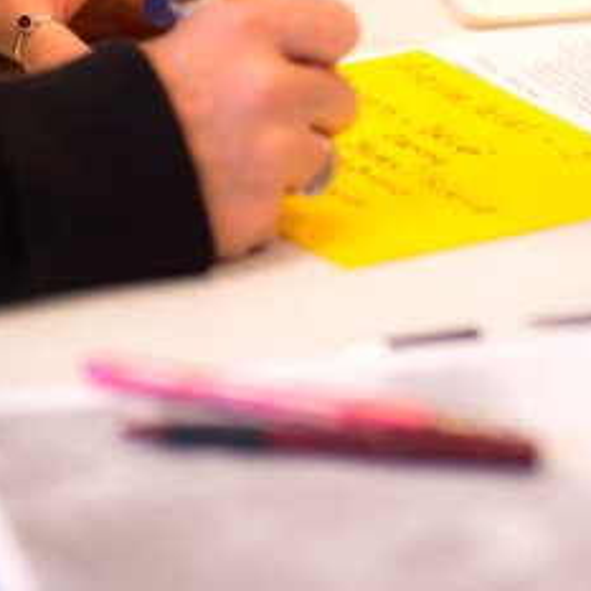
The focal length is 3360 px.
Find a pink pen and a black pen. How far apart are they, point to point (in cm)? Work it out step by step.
Pink pen: at (259, 396), depth ≈ 109.5 cm
Black pen: at (351, 442), depth ≈ 108.0 cm
Offset across the image ≈ 3.3 cm
Depth offset = 109.5 - 108.0 = 1.5 cm
Distance = sqrt(offset across the image^2 + depth offset^2) = sqrt(3.3^2 + 1.5^2) = 3.6 cm
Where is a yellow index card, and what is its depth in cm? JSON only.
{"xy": [460, 168], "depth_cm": 139.2}
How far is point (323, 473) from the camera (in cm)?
107.2
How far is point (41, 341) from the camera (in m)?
1.256
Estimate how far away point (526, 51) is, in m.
1.536
